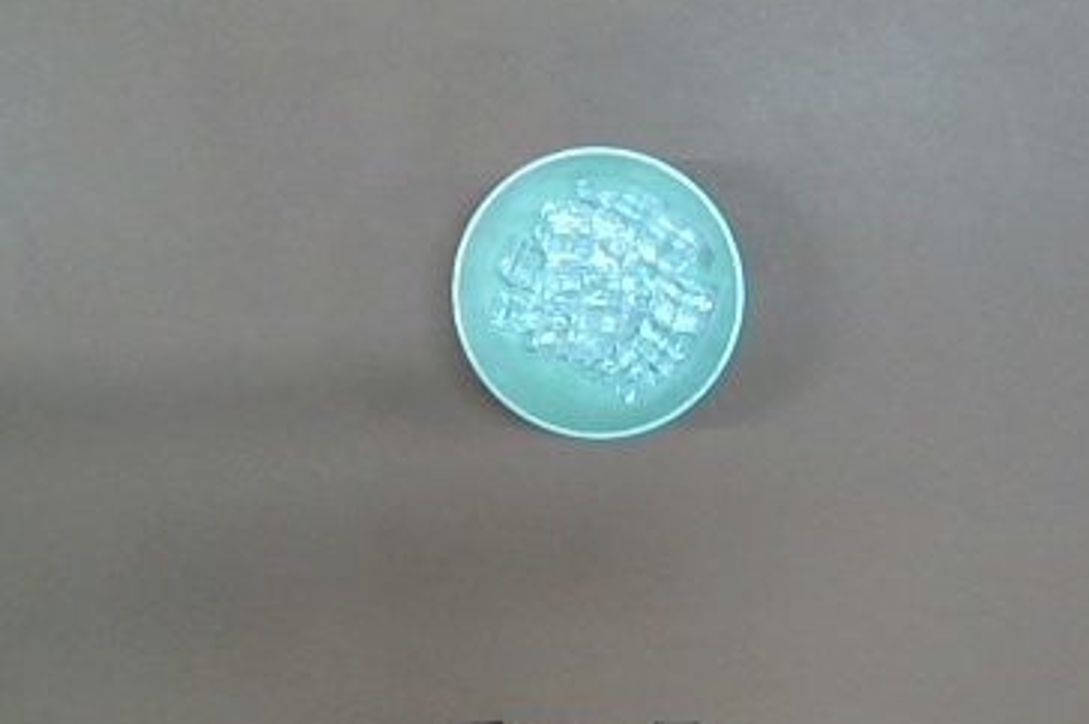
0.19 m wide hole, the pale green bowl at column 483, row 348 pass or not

yes

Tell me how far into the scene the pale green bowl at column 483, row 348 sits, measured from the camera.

0.555 m

